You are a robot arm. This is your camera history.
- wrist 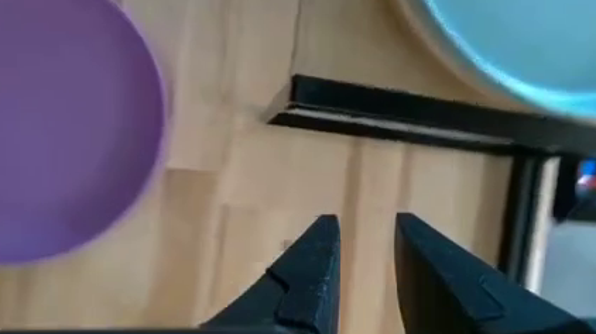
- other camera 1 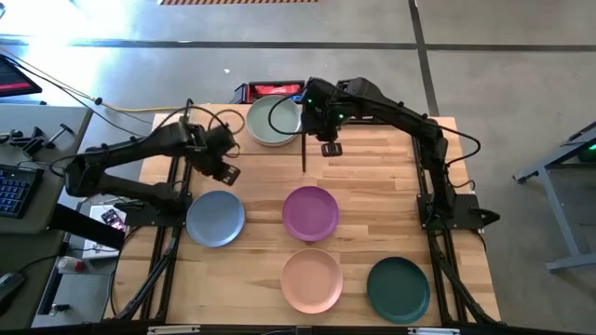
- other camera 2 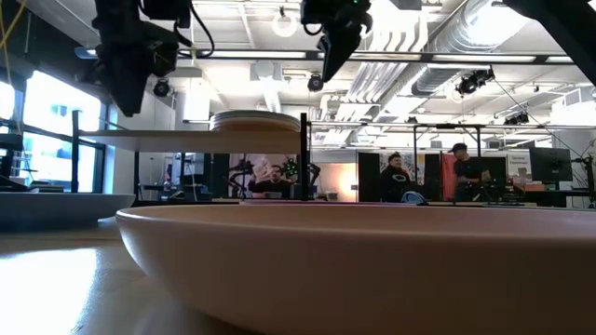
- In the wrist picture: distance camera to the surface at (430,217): 0.37 meters
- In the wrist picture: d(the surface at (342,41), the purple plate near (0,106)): 0.25 meters
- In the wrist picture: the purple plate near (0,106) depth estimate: 0.32 meters
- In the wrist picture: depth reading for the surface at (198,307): 0.35 meters
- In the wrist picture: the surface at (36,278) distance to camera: 0.33 meters
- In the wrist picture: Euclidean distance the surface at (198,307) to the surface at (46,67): 0.20 meters
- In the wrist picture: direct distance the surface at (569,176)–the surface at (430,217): 0.73 meters
